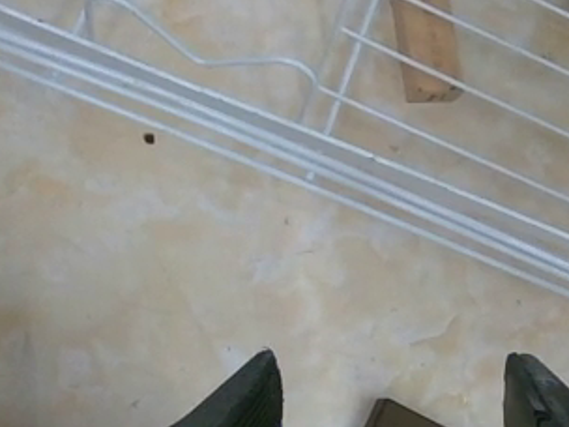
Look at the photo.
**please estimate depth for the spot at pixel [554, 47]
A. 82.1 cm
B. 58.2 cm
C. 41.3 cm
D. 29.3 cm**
C. 41.3 cm

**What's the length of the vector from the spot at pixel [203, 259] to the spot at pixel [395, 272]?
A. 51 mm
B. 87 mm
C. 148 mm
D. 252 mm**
B. 87 mm

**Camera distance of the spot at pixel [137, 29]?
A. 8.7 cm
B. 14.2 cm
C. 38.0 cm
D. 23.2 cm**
C. 38.0 cm

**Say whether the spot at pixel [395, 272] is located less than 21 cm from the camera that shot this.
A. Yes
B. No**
B. No

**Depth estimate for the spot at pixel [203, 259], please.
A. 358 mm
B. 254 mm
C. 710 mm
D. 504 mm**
A. 358 mm

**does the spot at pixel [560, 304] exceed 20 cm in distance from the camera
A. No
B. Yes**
B. Yes

